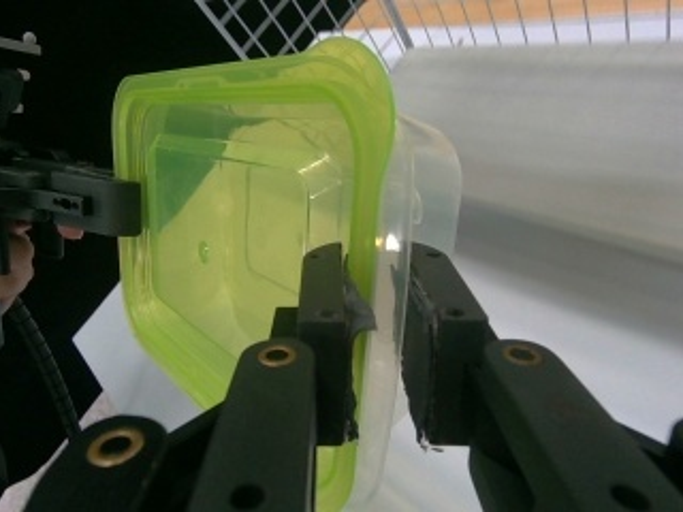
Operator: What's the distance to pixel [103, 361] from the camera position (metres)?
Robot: 0.472 metres from the camera.
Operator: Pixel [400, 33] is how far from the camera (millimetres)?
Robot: Looks like 483 millimetres.
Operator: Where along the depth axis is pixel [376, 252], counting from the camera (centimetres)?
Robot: I'd say 8.5 centimetres.
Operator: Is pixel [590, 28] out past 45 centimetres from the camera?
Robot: no
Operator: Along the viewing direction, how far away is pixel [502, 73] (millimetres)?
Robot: Looks like 380 millimetres.
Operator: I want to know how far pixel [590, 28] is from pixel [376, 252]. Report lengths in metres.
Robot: Looks like 0.373 metres.
